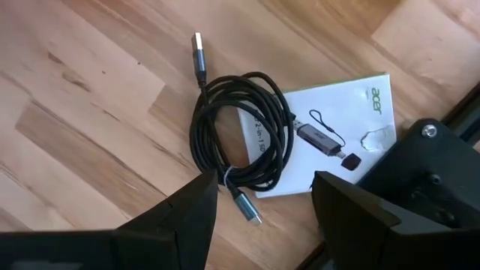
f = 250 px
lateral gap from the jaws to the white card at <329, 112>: Right by 55 mm.
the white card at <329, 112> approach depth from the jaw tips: 88 mm.
